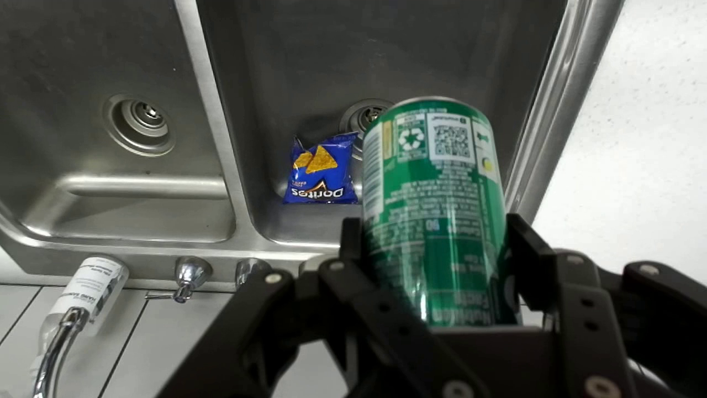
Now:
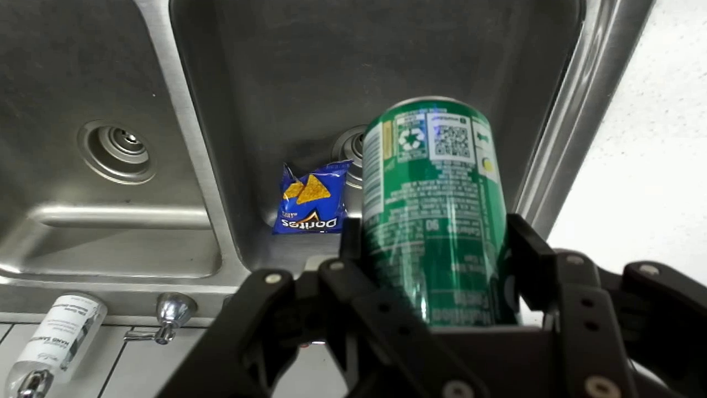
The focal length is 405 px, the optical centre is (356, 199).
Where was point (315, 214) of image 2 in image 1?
[322, 184]
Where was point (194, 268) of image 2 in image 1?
[210, 234]
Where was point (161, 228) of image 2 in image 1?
[178, 198]
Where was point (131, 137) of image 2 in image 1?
[152, 112]
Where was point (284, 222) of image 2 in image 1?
[293, 191]
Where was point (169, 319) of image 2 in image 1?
[186, 280]
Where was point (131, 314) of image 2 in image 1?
[151, 277]
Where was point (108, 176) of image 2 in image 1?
[130, 148]
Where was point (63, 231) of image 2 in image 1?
[88, 199]
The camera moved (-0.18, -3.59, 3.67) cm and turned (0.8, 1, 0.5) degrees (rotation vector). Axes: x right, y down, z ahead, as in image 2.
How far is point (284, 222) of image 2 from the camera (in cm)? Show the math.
Match in image 1: (293, 191)
Lens distortion: small
With the camera's turn undone = (293, 191) rotated by (-0.8, -1, -0.5) degrees = (286, 197)
Parallax in y = 197 - 222 = -25 px
Pixels from centre = 197 - 199 = -2 px
Depth = (focal length * move down - pixels from centre * move ahead) / parallax = (405 * (-3.59) - (-2) * 3.67) / (-25) = (-1453.95 - (-7.34)) / (-25) = -1446.61 / (-25) = 57.9 cm
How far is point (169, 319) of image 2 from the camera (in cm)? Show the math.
Match in image 1: (186, 280)
Lens distortion: small
With the camera's turn undone = (186, 280) rotated by (-0.8, -1, -0.5) degrees = (178, 288)
Parallax in y = 288 - 319 = -31 px
Pixels from centre = 288 - 199 = 89 px
Depth = (focal length * move down - pixels from centre * move ahead) / parallax = (405 * (-3.59) - 89 * 3.67) / (-31) = (-1453.95 - 326.63) / (-31) = -1780.58 / (-31) = 57.4 cm
